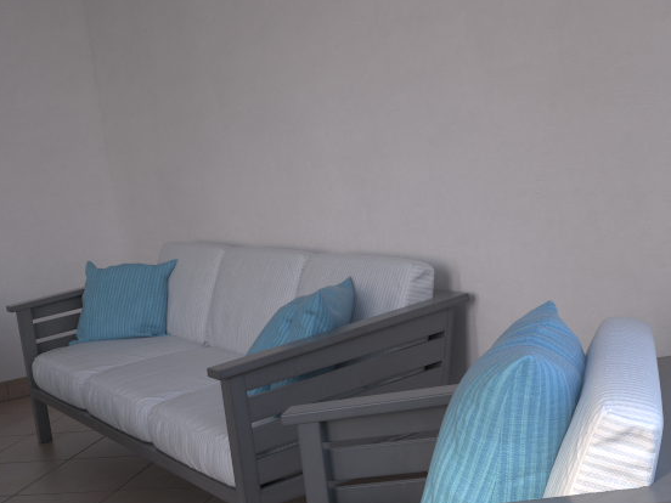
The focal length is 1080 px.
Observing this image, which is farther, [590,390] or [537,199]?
[537,199]

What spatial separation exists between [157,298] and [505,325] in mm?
1904

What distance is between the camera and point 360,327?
2961 mm

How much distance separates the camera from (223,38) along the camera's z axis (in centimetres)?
439

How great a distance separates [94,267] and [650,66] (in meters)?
2.87

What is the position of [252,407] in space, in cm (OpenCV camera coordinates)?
(-22, 41, 283)

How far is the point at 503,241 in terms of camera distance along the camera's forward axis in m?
3.02

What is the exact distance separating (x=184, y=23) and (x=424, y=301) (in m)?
2.12

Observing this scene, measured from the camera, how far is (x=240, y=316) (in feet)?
12.9

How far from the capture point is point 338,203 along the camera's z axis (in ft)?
12.5

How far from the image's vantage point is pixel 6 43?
5573mm

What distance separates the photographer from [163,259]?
475 cm

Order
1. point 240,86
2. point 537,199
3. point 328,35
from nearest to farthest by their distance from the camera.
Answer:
point 537,199 < point 328,35 < point 240,86

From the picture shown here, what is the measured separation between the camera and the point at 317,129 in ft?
12.6

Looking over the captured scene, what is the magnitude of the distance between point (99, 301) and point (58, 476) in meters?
0.78

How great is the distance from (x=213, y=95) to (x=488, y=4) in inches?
73.9

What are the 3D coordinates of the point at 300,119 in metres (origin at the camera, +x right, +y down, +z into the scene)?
(-0.12, -0.48, 3.94)

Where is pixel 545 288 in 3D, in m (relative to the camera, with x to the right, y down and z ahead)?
(0.57, 0.10, 2.90)

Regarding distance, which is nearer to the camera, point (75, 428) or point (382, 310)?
point (382, 310)

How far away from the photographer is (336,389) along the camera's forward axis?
2951mm

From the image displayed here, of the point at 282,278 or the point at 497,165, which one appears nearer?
the point at 497,165

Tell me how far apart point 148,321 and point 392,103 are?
5.35ft

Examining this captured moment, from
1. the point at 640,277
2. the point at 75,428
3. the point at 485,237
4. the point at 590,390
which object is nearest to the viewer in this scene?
the point at 590,390
